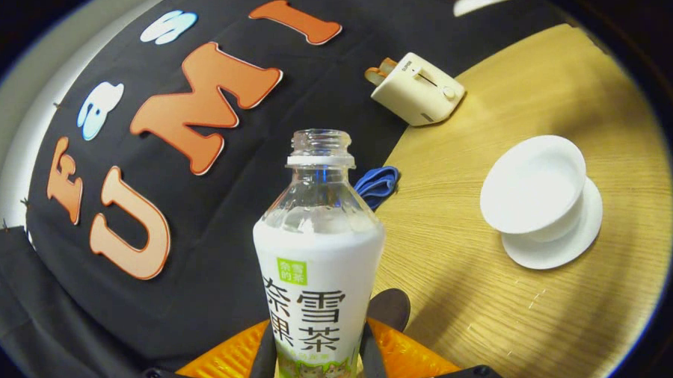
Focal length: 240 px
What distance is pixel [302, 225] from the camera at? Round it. Roughly 8 cm.
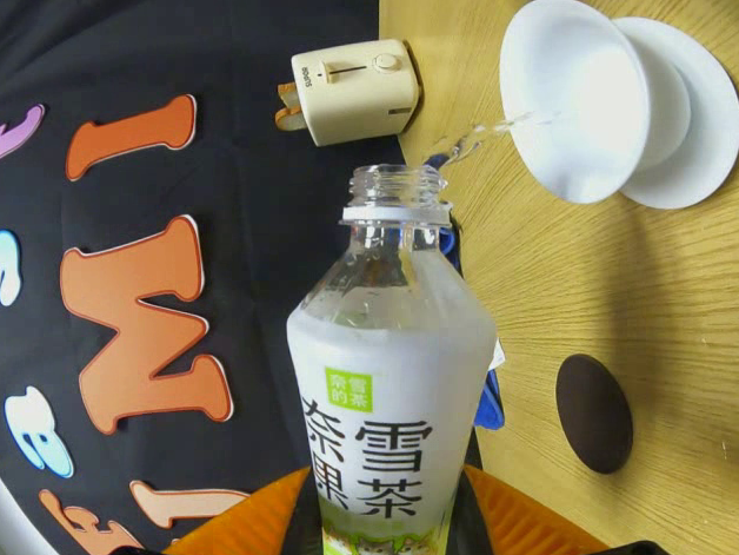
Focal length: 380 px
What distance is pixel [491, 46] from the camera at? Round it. Roughly 22 cm.
